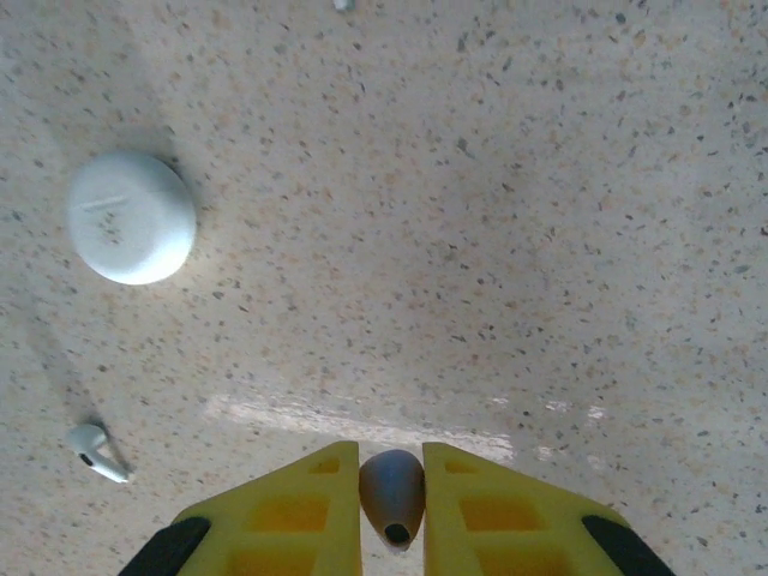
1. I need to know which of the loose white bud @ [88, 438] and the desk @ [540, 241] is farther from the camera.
The loose white bud.
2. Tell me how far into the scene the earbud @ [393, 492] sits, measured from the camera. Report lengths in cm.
8 cm.
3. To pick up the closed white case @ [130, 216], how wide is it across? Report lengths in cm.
5 cm.
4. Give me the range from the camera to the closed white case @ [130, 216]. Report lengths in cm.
17 cm.
